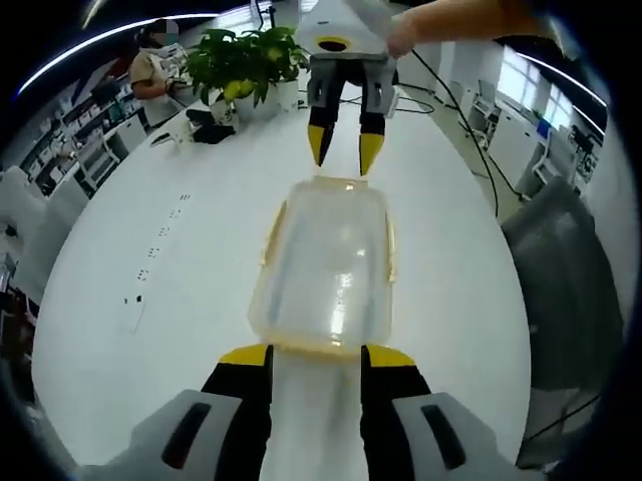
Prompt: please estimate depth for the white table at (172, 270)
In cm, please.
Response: Approx. 25.1 cm

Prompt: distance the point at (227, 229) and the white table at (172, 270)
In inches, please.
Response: Approx. 4.0 in

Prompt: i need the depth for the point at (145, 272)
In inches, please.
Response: Approx. 9.8 in

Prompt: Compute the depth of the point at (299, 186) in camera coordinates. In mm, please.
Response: Approx. 330 mm

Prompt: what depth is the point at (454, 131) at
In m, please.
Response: Approx. 2.299 m

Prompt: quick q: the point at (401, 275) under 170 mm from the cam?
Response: No

